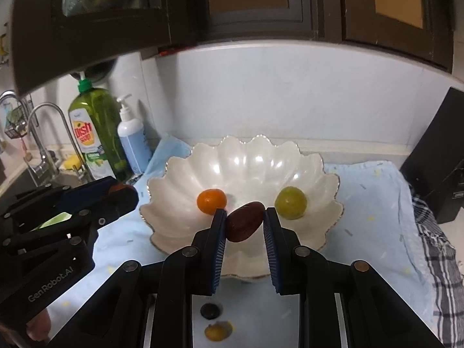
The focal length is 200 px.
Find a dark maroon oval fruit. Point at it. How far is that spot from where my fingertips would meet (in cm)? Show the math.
Where the fingertips would meet: at (246, 214), depth ≈ 12.9 cm
Dark maroon oval fruit: at (243, 220), depth ≈ 11.6 cm
Forward = object depth − fingertip depth = 11.6 − 12.9 = -1.3 cm
Right of the fingertips ≈ -0.2 cm
Down from the fingertips ≈ 0.0 cm
Total distance = √(forward² + right² + down²) = √((-1.3)² + (-0.2)² + 0.0²) = 1.3 cm
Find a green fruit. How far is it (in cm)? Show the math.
Position in the image: (291, 200)
Edges: (284, 217), (298, 188)
Size in the image = √((298 − 284)² + (217 − 188)²) = 32 px
Actual size ≈ 4.7 cm
Distance = focal length × actual size / size in the image = 200 × 4.7 / 32 = 29.4 cm
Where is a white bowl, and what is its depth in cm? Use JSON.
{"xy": [252, 171], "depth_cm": 38.1}
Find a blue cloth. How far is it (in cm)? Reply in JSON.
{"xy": [376, 230], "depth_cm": 25.4}
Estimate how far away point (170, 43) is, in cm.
30.1
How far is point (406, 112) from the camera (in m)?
0.318
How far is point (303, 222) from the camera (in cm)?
27.2
